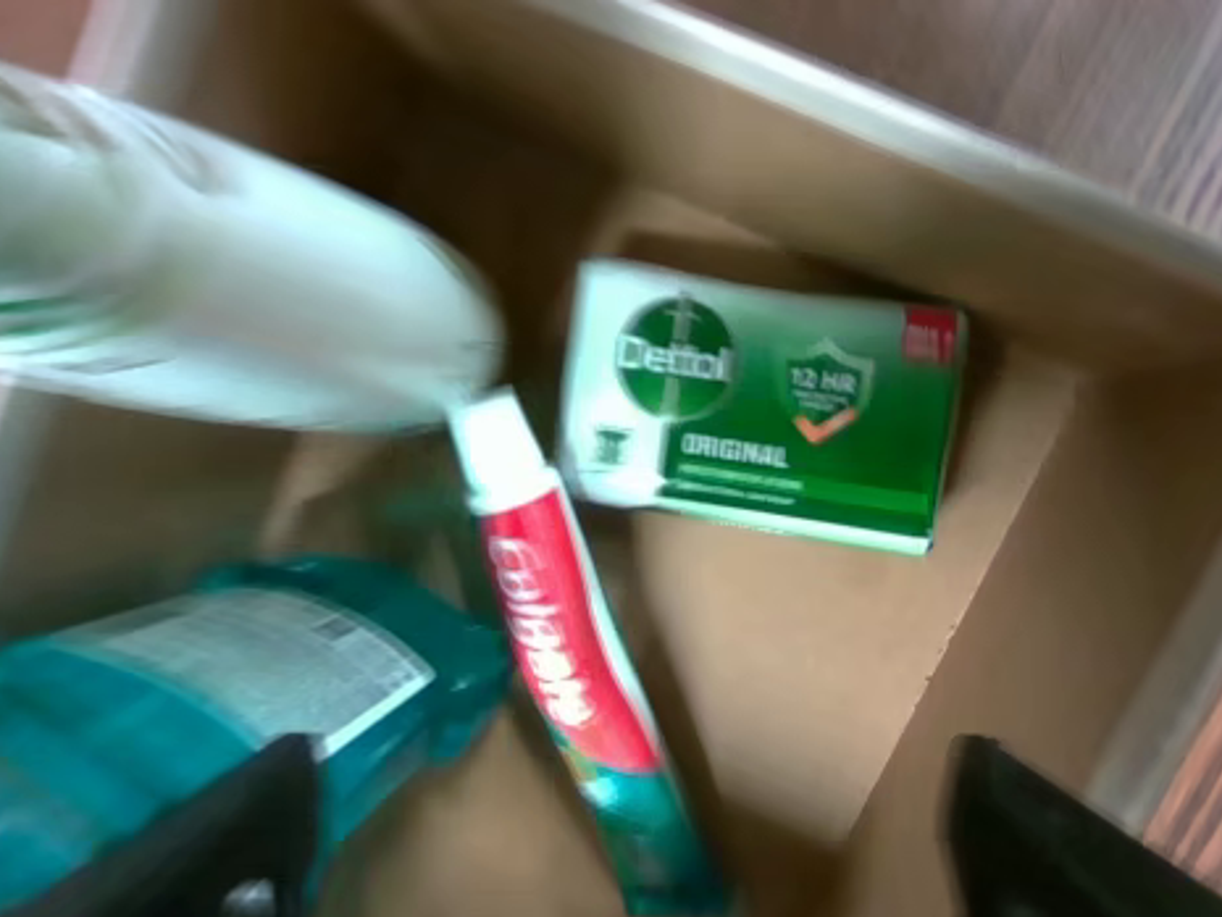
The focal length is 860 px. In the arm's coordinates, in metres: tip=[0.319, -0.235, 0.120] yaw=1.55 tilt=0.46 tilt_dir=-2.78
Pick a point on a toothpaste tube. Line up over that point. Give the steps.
Toothpaste tube: pixel (566, 639)
Spot straight below the gripper: (725, 588)
Offset right in the image ≈ -0.033 m
Offset up in the image ≈ -0.008 m
Image right, in the arm's axes = (cos(yaw), sin(yaw)) = (cos(1.55), sin(1.55)) = (0.021, 1.000)
Image up, in the arm's axes = (-sin(yaw), cos(yaw)) = (-1.000, 0.021)
Move = offset right × image right + offset up × image up = -0.033 × (0.021, 1.000) + (-0.008) × (-1.000, 0.021) = (0.007, -0.033) m
New position = tip + move = (0.319, -0.235) + (0.007, -0.033) = (0.326, -0.268) m
Distance to move = √(0.007² + (-0.033)²) = 0.034 m
Lined up already (within 0.02 m)? 0.034 ≥ 0.02, so no
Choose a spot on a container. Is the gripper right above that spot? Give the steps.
Container: pixel (839, 182)
Spot straight below the gripper: (725, 588)
Offset right in the image ≈ 0.024 m
Offset up in the image ≈ 0.081 m
Image right, in the arm's axes = (cos(yaw), sin(yaw)) = (cos(1.55), sin(1.55)) = (0.021, 1.000)
Image up, in the arm's axes = (-sin(yaw), cos(yaw)) = (-1.000, 0.021)
Move = offset right × image right + offset up × image up = 0.024 × (0.021, 1.000) + 0.081 × (-1.000, 0.021) = (-0.080, 0.026) m
New position = tip + move = (0.319, -0.235) + (-0.080, 0.026) = (0.239, -0.209) m
Distance to move = √((-0.080)² + 0.026²) = 0.084 m
Lined up (within 0.02 m)? 0.084 ≥ 0.02, so no
